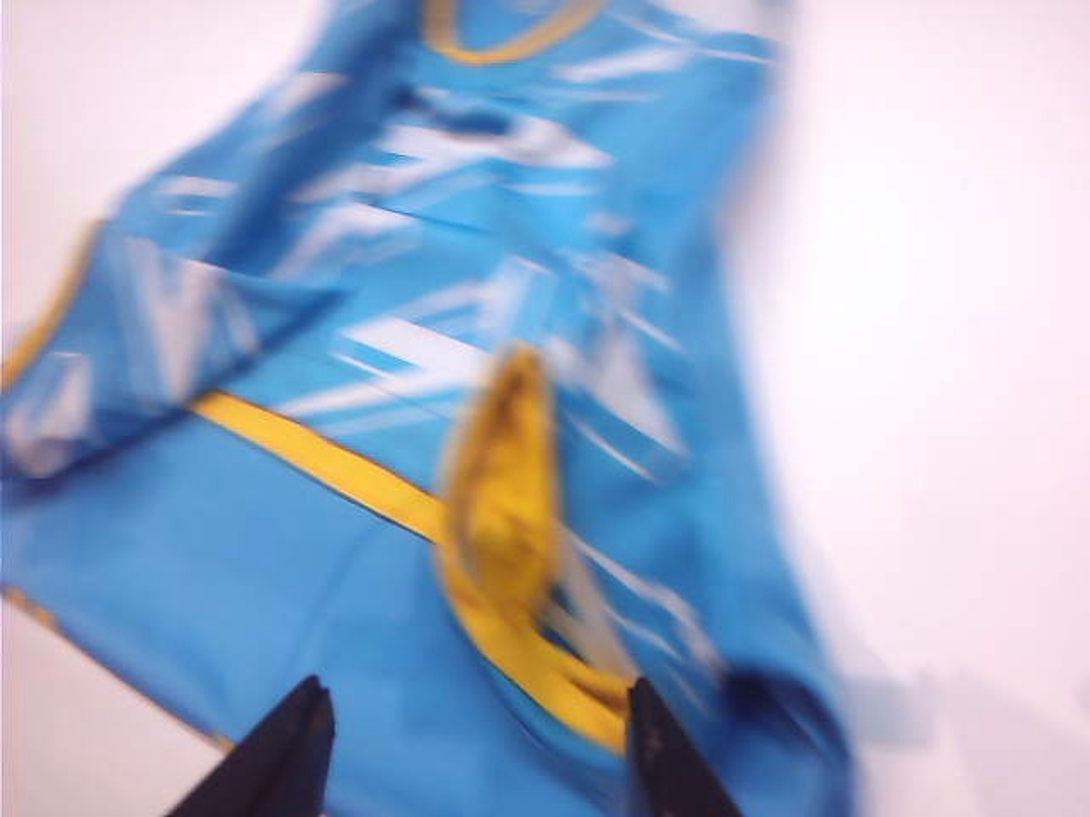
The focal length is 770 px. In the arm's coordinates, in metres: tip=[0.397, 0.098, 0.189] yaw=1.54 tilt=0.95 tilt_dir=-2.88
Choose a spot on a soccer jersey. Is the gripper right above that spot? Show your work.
Soccer jersey: pixel (239, 598)
Spot straight below the gripper: (722, 698)
Offset right in the picture ≈ -0.197 m
Offset up in the picture ≈ 0.033 m
Picture right, in the arm's axes = (cos(yaw), sin(yaw)) = (cos(1.54), sin(1.54)) = (0.031, 1.000)
Picture up, in the arm's axes = (-sin(yaw), cos(yaw)) = (-1.000, 0.031)
Move = offset right × picture right + offset up × picture up = -0.197 × (0.031, 1.000) + 0.033 × (-1.000, 0.031) = (-0.039, -0.196) m
Target = tip + move = (0.397, 0.098) + (-0.039, -0.196) = (0.358, -0.098) m
Length of the move = √((-0.039)² + (-0.196)²) = 0.200 m
Lined up (within 0.02 m)? 0.200 ≥ 0.02, so no
